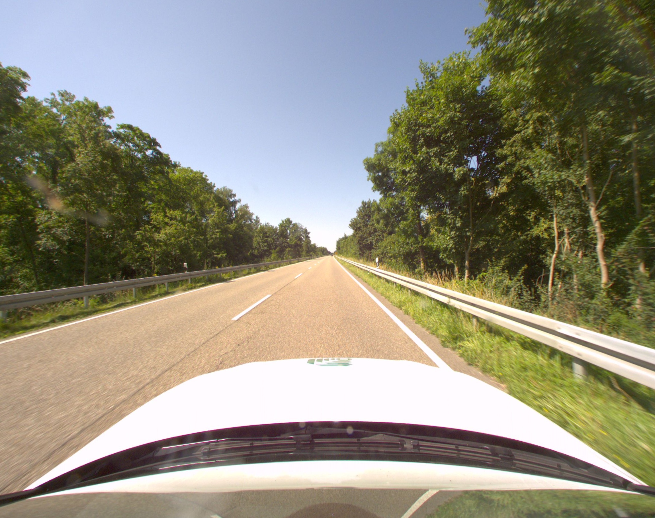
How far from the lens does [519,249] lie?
24444 mm

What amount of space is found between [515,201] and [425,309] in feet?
31.2

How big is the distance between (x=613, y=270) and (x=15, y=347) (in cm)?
1338

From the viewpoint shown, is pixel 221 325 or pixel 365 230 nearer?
pixel 221 325

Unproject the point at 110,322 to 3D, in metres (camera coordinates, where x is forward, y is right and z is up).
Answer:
(6.80, -5.34, -1.53)

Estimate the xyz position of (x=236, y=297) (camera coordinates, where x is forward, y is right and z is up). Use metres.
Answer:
(10.34, -3.41, -1.42)

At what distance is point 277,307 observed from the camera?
8163 mm

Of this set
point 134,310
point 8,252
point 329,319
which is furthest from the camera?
point 8,252

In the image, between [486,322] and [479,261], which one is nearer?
[486,322]

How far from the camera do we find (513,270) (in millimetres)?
25739

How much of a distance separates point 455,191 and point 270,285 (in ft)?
32.1

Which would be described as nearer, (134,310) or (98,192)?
(134,310)

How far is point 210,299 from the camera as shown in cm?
1008

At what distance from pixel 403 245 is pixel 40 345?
22.0 m

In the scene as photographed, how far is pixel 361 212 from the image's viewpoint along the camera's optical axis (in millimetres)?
45192

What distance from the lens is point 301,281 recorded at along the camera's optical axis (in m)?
16.0

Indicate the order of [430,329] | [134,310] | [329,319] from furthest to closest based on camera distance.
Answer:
[134,310] > [329,319] > [430,329]

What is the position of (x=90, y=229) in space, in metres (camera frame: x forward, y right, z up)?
(15.81, -13.67, 1.65)

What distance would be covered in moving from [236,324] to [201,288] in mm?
8639

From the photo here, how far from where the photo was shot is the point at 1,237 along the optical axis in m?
14.6

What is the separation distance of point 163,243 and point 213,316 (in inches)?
513

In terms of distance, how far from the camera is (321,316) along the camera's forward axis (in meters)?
6.87

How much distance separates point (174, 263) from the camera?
75.7 feet
